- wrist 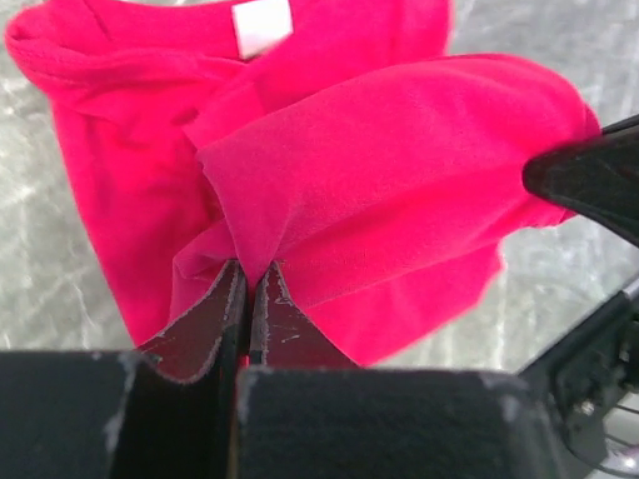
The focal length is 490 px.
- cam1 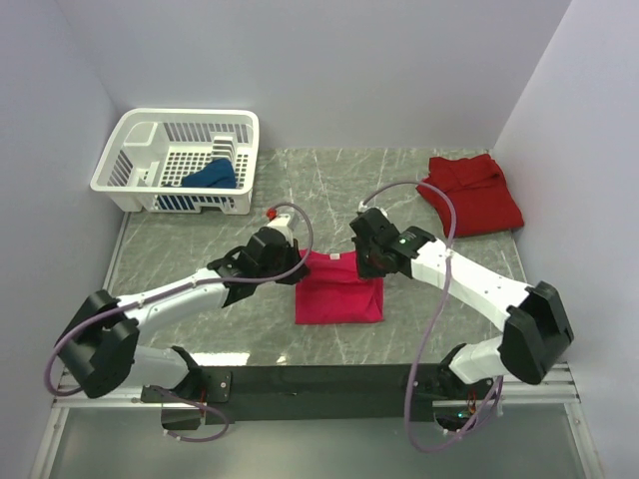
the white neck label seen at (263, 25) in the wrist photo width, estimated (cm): 2.7
